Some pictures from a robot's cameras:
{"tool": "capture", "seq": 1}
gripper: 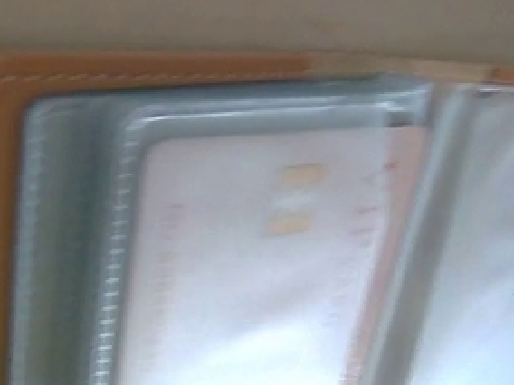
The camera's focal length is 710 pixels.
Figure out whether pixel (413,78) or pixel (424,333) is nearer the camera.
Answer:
Pixel (413,78)
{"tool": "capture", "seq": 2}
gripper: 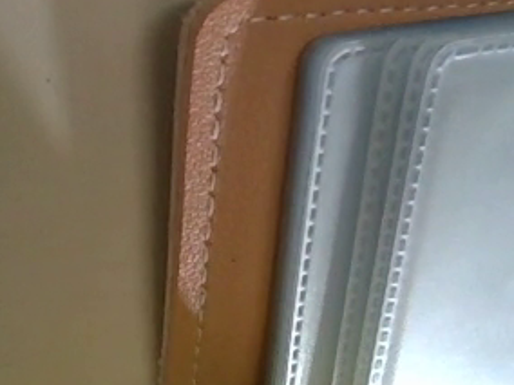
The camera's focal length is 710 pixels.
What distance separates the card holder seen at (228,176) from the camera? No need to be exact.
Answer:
7 cm
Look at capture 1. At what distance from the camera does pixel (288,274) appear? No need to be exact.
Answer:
11 cm
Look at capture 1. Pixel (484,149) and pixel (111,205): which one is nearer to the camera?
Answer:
Pixel (111,205)
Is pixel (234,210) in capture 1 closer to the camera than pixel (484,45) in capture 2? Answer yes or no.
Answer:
No
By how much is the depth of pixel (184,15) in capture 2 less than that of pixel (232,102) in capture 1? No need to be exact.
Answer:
3 cm
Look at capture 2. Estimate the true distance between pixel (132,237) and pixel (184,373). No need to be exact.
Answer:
2 cm
